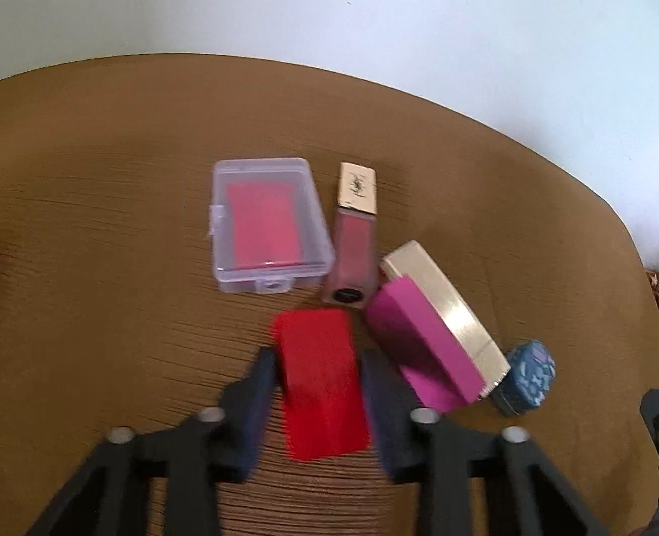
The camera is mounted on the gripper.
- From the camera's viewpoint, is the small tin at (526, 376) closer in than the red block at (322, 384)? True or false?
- false
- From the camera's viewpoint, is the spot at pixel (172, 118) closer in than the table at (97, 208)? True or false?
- false
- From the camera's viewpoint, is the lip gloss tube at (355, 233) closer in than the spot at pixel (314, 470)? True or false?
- false
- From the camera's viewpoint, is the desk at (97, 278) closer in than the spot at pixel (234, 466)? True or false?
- false
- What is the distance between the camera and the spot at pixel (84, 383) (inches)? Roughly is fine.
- 4 inches
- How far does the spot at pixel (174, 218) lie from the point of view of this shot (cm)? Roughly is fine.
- 17 centimeters
